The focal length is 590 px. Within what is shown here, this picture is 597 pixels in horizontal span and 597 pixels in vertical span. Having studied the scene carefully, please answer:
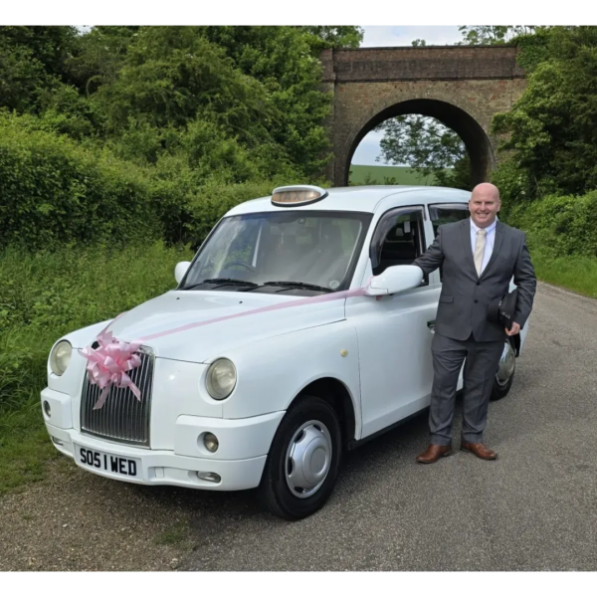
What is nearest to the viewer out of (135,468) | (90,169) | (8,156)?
(135,468)

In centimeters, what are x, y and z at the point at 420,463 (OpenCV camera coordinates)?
(91, 123, 444)

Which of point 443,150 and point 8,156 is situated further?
point 443,150

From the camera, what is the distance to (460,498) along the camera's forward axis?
3869 mm

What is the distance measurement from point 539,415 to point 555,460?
41.8 inches

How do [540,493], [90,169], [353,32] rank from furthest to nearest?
[353,32]
[90,169]
[540,493]

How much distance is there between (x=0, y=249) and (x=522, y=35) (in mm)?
26240

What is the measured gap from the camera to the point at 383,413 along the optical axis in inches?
164

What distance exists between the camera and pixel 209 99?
18.8 metres

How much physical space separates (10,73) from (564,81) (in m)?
19.3

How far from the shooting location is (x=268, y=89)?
2406cm

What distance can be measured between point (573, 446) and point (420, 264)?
1.97m

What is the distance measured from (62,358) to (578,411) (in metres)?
4.58

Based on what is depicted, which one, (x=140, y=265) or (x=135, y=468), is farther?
(x=140, y=265)

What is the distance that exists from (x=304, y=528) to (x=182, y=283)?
2237 millimetres

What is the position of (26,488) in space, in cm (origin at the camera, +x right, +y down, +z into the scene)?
(-188, 131, 410)

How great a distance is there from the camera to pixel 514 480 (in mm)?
4160

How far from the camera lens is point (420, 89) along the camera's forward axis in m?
28.1

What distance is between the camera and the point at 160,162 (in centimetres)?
1474

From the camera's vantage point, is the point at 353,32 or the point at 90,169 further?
the point at 353,32

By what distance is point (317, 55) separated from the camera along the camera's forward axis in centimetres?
2747

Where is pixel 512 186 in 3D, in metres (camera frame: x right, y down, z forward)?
(9.04, -4.72, 25.08)

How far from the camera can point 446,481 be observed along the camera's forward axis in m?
4.14
